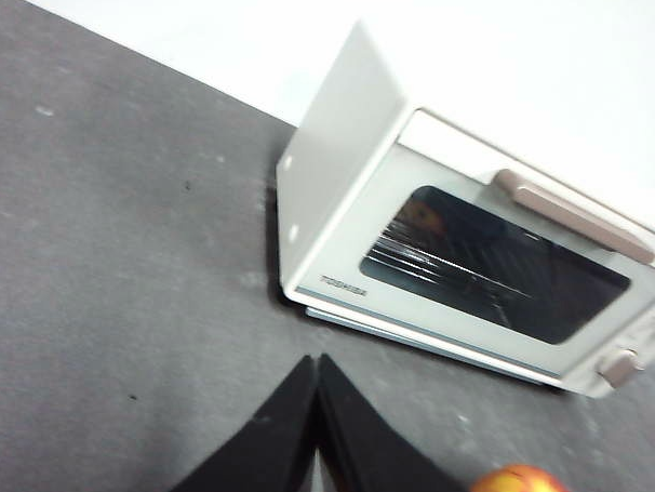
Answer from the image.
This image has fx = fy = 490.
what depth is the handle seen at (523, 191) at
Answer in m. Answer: about 0.311 metres
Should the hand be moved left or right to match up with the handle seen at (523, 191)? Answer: right
